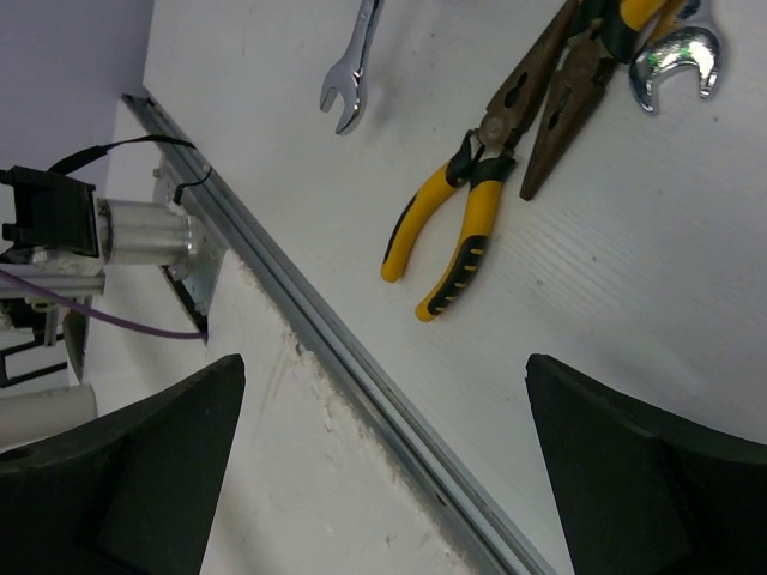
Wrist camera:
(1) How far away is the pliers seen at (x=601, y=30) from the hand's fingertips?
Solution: 6.1 inches
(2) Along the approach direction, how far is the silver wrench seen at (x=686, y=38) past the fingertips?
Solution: 4.0 inches
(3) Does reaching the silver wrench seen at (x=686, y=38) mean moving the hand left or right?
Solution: right
